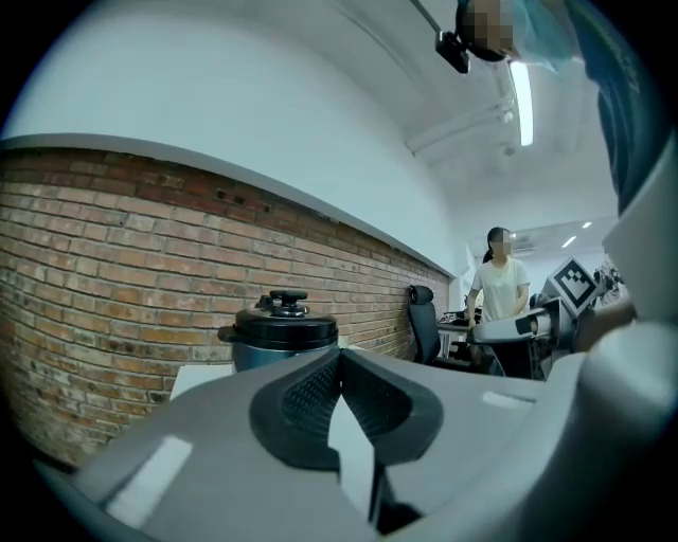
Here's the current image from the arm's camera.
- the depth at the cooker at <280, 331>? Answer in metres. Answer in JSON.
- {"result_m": 0.265}
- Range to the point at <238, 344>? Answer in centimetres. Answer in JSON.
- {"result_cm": 26.7}
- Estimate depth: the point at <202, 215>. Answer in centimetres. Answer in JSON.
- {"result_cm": 45.3}
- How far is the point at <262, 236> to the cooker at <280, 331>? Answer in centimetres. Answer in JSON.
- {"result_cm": 46.5}
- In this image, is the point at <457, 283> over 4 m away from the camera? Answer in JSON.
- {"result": false}
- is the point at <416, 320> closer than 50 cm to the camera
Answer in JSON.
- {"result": false}
